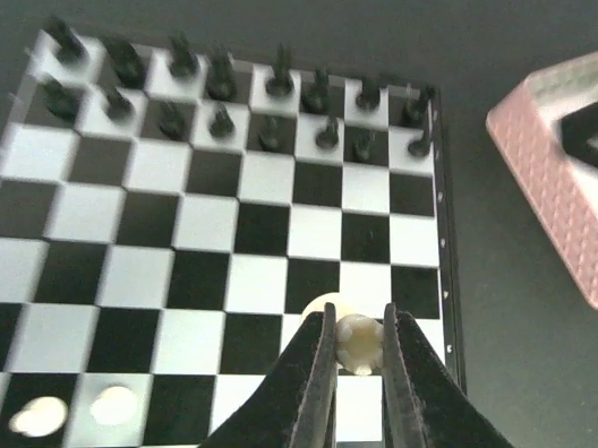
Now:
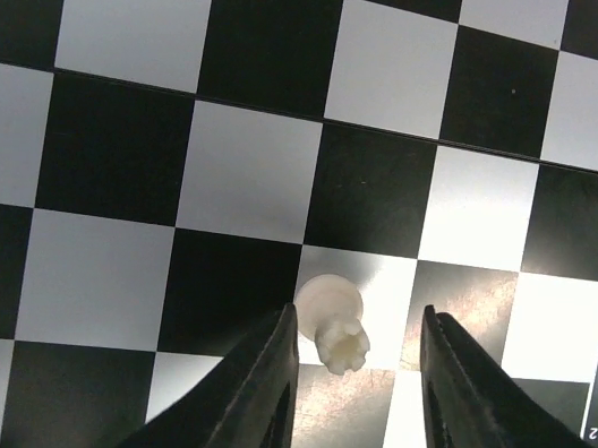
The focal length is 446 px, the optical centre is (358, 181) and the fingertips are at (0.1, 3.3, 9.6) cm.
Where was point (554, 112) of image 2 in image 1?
[392, 241]
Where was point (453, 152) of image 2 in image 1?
[348, 264]
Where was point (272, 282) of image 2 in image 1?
[271, 336]
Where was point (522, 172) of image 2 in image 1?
[383, 270]
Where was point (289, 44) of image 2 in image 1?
[270, 227]
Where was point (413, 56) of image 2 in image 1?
[324, 225]
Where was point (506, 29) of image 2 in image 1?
[363, 208]
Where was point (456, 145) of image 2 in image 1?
[349, 261]
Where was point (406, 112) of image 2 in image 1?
[323, 249]
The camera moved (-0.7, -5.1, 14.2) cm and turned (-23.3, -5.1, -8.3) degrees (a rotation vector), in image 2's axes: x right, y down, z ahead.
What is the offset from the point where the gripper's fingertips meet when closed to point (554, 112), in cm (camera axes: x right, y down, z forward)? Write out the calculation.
In image 1: (392, 241)
Lens distortion: small
With the camera's turn undone = (392, 241) rotated by (23.3, 5.1, 8.3) degrees = (438, 64)
Parallax in x = 438 - 554 = -116 px
Pixels from centre = 438 - 358 = 80 px
Depth = (focal length · move right - pixels from centre · move ahead) / parallax = (446 · (-0.7) - 80 · 14.2) / (-116) = (-312.2 - 1136) / (-116) = -1448.2 / (-116) = 12.5 cm
Right of the camera = (x - centre x) · depth / focal length = (554 - 358) · 12.5 / 446 = 5.5 cm
Down from the camera = (y - centre y) · depth / focal length = (112 - 181) · 12.5 / 446 = -1.9 cm
Offset = (right, down, depth) - fingertips = (5.5, -1.9, 12.5) - (0.1, 3.3, 9.6) = (5.4, -5.2, 2.9) cm
Between the fingers? no
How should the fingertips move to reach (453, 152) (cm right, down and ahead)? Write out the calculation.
In image 1: (348, 264)
Lens distortion: small
With the camera's turn undone = (348, 264) rotated by (23.3, 5.1, 8.3) degrees = (390, 81)
Parallax in y = 81 - 152 = -71 px
Pixels from centre = 81 - 181 = -100 px
Depth = (focal length · move down - pixels from centre · move ahead) / parallax = (446 · (-5.1) - (-100) · 14.2) / (-71) = (-2274.6 - (-1420)) / (-71) = -854.6 / (-71) = 12.0 cm
Right of the camera = (x - centre x) · depth / focal length = (453 - 358) · 12.0 / 446 = 2.6 cm
Down from the camera = (y - centre y) · depth / focal length = (152 - 181) · 12.0 / 446 = -0.8 cm
Offset = (right, down, depth) - fingertips = (2.6, -0.8, 12.0) - (0.1, 3.3, 9.6) = (2.5, -4.1, 2.4) cm
Between the fingers? no
